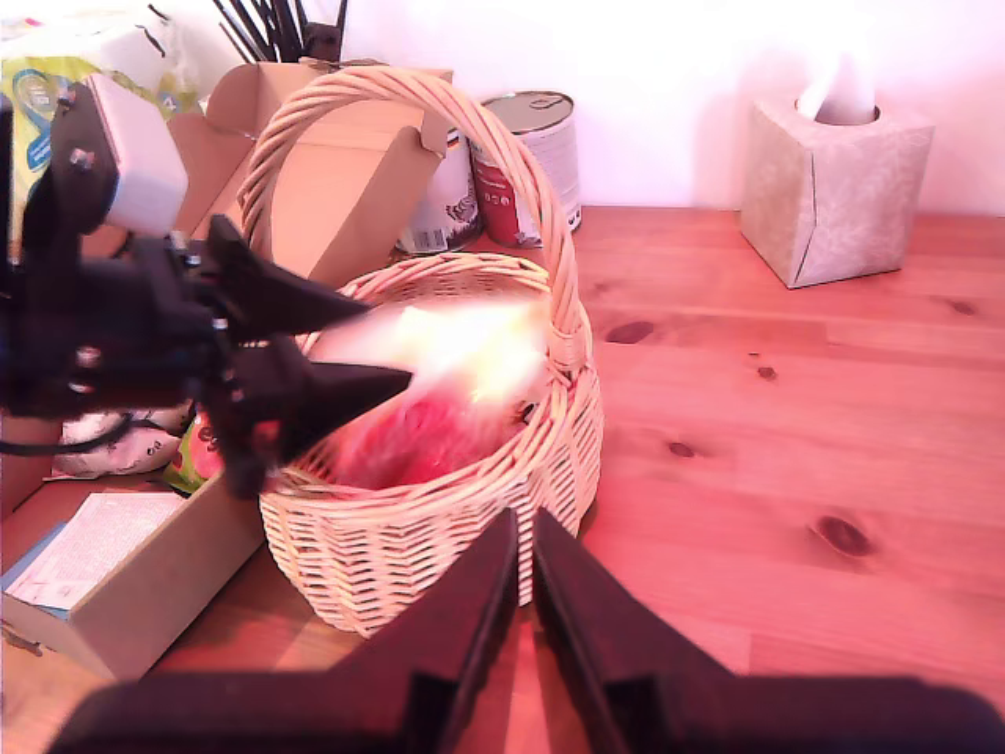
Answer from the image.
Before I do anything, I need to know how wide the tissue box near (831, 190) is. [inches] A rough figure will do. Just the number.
5
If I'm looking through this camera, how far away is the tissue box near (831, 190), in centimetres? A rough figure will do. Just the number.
54
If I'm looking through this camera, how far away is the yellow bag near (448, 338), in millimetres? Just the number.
413
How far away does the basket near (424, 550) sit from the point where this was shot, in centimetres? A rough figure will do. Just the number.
32
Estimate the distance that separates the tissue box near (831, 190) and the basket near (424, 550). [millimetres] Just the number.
414
